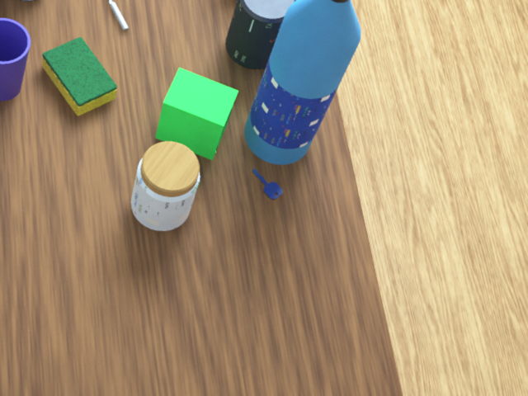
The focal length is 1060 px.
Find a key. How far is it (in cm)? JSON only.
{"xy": [269, 187], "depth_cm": 133.2}
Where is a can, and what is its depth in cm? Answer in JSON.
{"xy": [255, 30], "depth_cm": 134.0}
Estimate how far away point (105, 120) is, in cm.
133.2
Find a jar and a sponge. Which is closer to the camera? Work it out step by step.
Jar: at (165, 186), depth: about 119.1 cm
Sponge: at (79, 76), depth: about 132.1 cm
Compare the depths: 119.1 < 132.1
Closer: jar
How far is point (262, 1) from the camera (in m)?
1.331
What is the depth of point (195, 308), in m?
1.239
